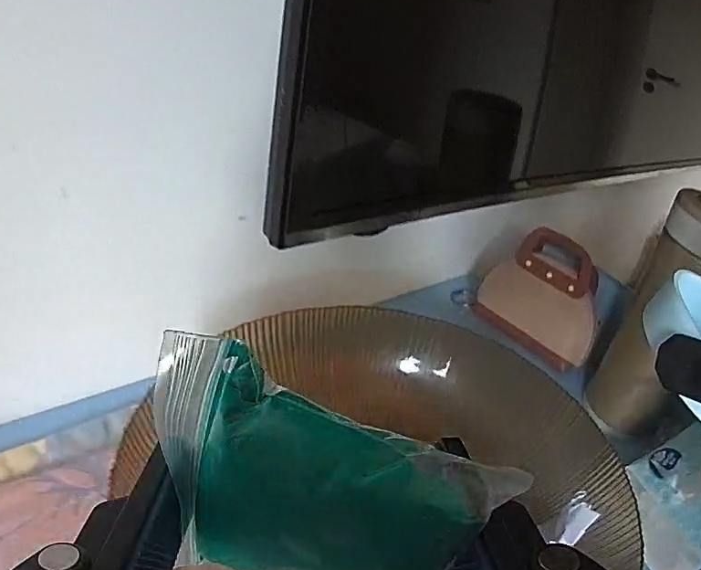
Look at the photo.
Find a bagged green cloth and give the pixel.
(320, 501)
